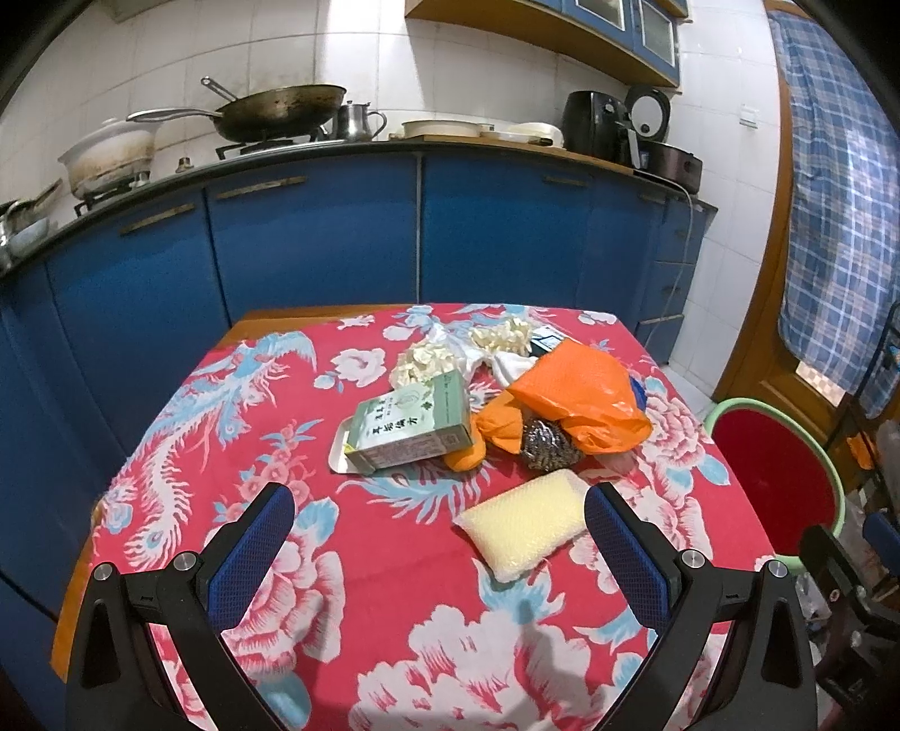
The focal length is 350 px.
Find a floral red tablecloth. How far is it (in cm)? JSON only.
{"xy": [270, 466], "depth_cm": 24.6}
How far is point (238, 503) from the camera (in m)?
0.215
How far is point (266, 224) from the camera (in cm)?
49.0
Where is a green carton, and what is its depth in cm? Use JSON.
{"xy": [411, 430], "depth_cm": 22.1}
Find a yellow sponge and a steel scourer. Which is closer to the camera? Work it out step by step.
Yellow sponge: at (526, 523), depth ≈ 19.1 cm
Steel scourer: at (549, 444), depth ≈ 22.5 cm
Comparison: 19.1 < 22.5
Answer: yellow sponge
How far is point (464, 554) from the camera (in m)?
0.196
